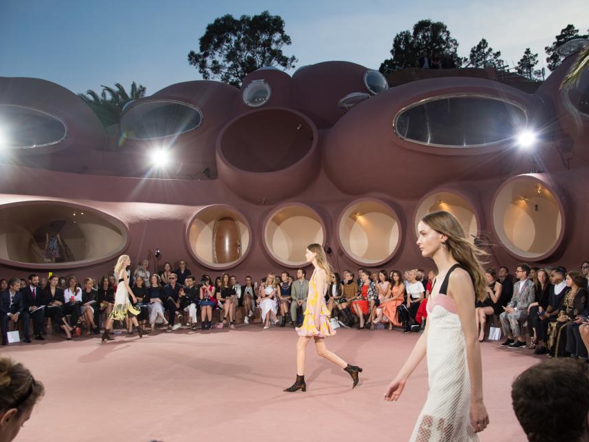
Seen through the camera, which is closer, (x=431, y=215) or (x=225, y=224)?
(x=431, y=215)

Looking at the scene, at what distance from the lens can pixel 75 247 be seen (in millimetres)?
17116

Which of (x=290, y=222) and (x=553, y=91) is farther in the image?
(x=290, y=222)

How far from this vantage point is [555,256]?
11.3 metres

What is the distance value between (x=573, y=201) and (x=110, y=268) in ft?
41.4

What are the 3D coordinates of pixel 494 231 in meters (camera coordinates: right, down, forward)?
(5.24, 0.27, 12.55)

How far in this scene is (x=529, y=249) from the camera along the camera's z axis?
45.8 feet

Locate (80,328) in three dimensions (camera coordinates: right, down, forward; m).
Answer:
(-5.11, 2.56, 11.23)

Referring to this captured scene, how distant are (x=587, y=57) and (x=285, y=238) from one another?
38.0 feet

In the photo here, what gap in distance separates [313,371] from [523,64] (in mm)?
29276

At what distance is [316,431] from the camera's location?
14.6 ft

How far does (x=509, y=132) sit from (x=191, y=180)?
10344 mm

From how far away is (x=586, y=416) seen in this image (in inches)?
61.6

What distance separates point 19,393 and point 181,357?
6.79 m

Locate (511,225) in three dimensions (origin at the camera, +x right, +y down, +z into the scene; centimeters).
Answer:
(641, 14, 1413)

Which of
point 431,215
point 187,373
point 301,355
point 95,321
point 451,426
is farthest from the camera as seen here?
point 95,321

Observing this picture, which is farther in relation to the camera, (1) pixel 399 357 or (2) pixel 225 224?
(2) pixel 225 224

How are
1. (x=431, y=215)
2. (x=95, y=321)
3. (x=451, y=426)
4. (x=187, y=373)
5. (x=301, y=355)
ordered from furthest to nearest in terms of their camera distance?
(x=95, y=321), (x=187, y=373), (x=301, y=355), (x=431, y=215), (x=451, y=426)

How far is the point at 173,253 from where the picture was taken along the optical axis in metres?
15.3

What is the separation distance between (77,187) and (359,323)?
9.80 metres

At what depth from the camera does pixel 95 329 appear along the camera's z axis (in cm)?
1150

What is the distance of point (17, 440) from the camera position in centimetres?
432

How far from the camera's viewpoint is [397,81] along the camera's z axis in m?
23.7
